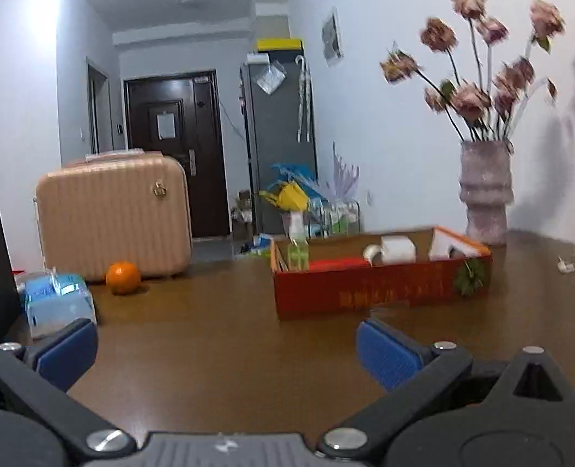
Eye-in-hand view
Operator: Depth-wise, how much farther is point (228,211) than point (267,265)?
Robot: Close to 428 cm.
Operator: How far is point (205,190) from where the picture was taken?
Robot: Depth: 503 cm.
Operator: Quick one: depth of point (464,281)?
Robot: 56 cm or so.
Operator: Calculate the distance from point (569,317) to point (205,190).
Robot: Looks like 483 cm.
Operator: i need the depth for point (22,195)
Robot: Approximately 257 cm.
